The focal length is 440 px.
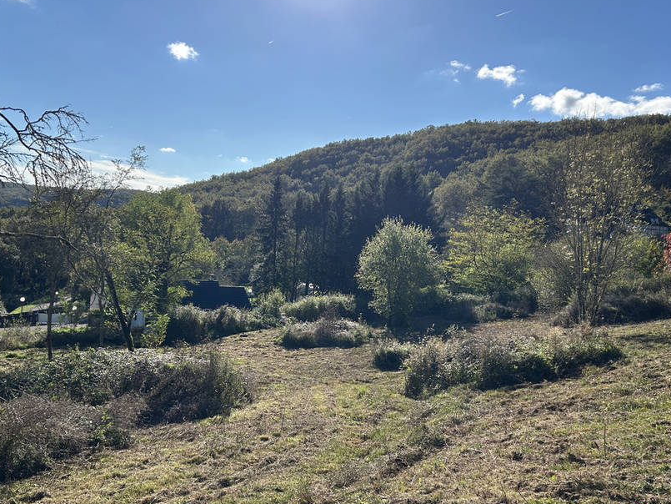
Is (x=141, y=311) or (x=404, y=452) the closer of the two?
(x=404, y=452)

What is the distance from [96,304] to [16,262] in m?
22.5

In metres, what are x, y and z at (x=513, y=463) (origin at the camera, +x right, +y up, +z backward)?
(2.08, -2.49, -5.05)

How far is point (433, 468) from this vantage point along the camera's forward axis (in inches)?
213

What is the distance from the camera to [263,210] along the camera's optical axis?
41.1m

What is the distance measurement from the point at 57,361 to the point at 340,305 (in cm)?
1995

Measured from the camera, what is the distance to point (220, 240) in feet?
191

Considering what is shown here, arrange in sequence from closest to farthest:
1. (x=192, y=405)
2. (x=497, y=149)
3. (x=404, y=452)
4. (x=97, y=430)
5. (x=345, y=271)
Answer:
(x=404, y=452) → (x=97, y=430) → (x=192, y=405) → (x=345, y=271) → (x=497, y=149)

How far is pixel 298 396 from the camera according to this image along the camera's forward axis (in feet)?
35.7

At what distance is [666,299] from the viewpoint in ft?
54.7

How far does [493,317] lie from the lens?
80.9ft

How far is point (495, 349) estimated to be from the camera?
10739 mm

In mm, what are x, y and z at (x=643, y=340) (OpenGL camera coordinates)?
(7914, -2290, -11404)

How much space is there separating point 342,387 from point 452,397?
3.63 m

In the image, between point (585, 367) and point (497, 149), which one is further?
point (497, 149)

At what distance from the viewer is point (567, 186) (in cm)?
1561

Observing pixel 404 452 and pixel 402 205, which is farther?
pixel 402 205

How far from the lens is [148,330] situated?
64.5 feet

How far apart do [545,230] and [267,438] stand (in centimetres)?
2972

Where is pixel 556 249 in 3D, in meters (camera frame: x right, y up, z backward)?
(9.88, 0.08, -20.03)

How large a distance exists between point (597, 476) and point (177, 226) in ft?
75.9

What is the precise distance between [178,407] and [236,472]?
3744mm

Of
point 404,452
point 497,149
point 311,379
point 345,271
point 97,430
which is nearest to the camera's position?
point 404,452
